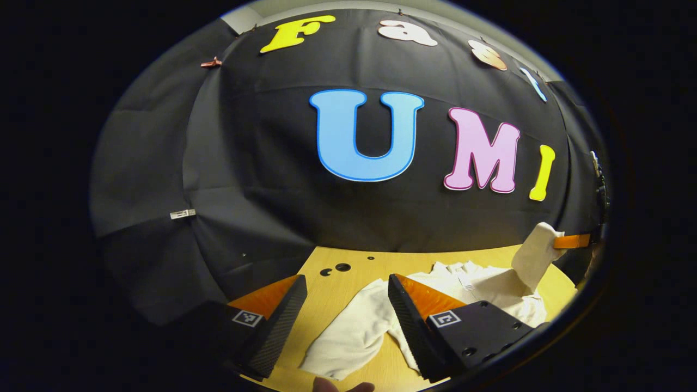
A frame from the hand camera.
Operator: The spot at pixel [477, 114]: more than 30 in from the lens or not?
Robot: Nope
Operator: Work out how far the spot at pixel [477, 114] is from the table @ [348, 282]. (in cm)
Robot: About 75.9 cm apart.
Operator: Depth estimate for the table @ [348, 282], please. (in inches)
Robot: Its depth is about 19.5 in.
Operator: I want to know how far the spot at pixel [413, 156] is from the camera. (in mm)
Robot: I'd estimate 475 mm.
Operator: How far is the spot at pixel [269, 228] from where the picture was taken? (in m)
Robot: Its depth is about 0.622 m.
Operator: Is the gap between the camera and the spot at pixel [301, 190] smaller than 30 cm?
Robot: Nope
